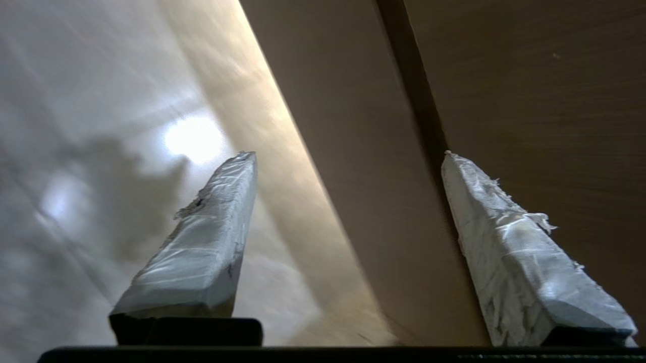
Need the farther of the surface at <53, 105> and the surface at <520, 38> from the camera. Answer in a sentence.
The surface at <53, 105> is the more distant one.
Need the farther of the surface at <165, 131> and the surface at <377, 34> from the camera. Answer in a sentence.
The surface at <165, 131> is the more distant one.
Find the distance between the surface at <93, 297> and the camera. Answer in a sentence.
It's roughly 59.7 cm from the lens.
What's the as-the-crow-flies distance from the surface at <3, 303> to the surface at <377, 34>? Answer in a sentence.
My estimate is 72.4 cm.
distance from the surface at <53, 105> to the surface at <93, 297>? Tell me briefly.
Roughly 35.0 cm.
